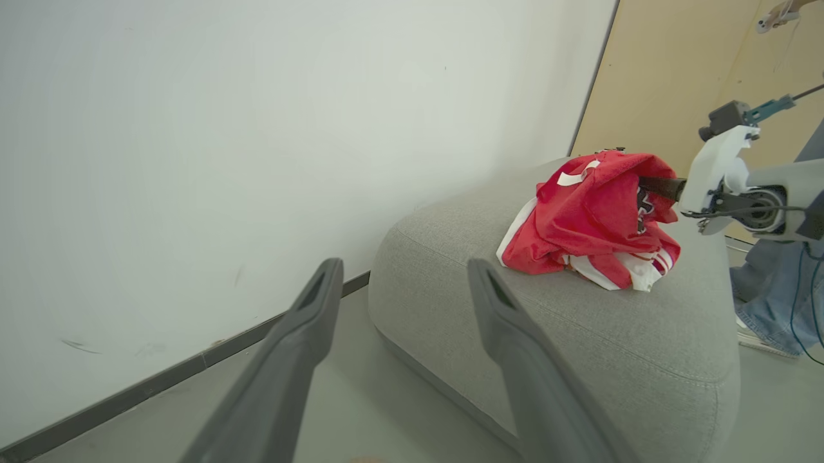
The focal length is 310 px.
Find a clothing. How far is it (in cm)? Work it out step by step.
Pixel: (584, 229)
Edge pixels: (583, 275), (607, 150)
Span in the image = √((607 - 583)² + (275 - 150)²) = 127 px
Physical span ≈ 17.1 cm
Distance = focal length · physical span / span in the image = 310 · 17.1 / 127 = 41.7 cm
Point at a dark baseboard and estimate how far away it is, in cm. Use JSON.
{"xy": [127, 397], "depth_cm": 56.5}
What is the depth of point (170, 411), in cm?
58.1
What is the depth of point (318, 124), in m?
0.653
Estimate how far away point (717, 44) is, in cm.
149.4
